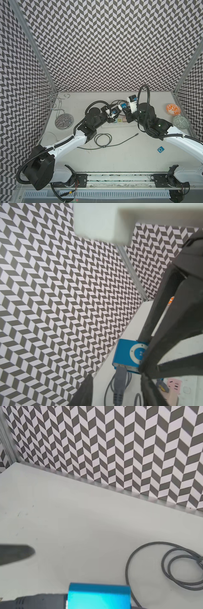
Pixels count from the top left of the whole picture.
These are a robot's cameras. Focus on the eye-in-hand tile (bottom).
Question: Which of the spot at (38, 447) and the counter at (60, 506) is at the front, depth-wise?
[A] the spot at (38, 447)
[B] the counter at (60, 506)
Answer: B

Question: what depth is the spot at (130, 581) at
[A] 23.2 in
[B] 16.5 in
Answer: B

Question: Give the 3D distance separating the spot at (130, 581) and the counter at (60, 506).
[A] 11.0 in
[B] 5.8 in
Answer: A

Question: So how far away from us is the spot at (199, 473) in this picture?
[A] 18.6 in
[B] 4.0 in
[C] 8.6 in
Answer: A

